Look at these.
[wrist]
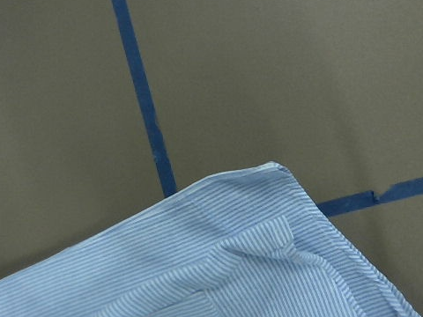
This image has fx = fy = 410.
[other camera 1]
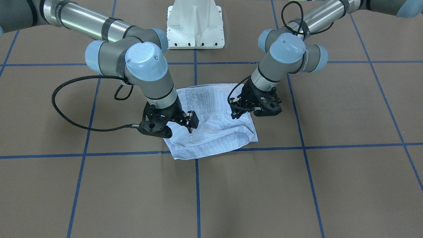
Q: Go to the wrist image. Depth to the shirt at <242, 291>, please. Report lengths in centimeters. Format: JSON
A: {"value_cm": 24.4}
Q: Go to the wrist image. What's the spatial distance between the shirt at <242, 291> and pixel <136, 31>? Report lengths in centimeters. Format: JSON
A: {"value_cm": 18.3}
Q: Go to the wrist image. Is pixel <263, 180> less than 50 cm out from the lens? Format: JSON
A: {"value": true}
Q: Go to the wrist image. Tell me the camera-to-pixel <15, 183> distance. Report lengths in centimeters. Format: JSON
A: {"value_cm": 29.6}
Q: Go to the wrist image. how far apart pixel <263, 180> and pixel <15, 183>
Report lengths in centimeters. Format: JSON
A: {"value_cm": 17.8}
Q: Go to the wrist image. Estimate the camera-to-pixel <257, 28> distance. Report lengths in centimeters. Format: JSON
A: {"value_cm": 26.3}
